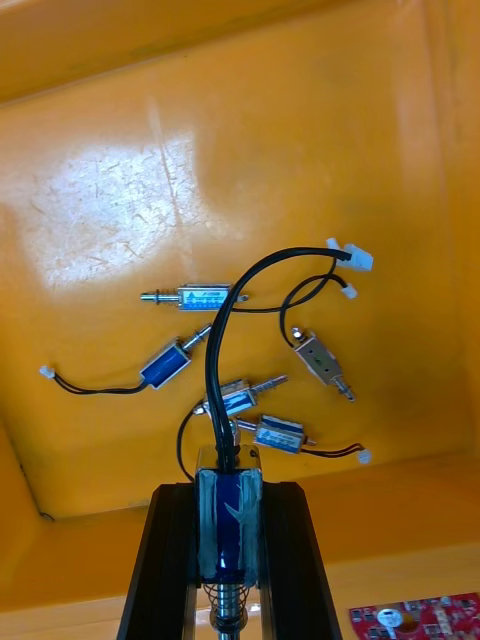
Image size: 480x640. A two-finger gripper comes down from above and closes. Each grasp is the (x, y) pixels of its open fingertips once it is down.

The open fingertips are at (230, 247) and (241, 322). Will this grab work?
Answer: Yes

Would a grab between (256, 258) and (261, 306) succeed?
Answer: Yes

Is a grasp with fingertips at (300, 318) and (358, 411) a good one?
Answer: Yes

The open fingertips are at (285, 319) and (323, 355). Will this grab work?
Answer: No

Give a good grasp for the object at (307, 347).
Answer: [[305, 386], [351, 347]]

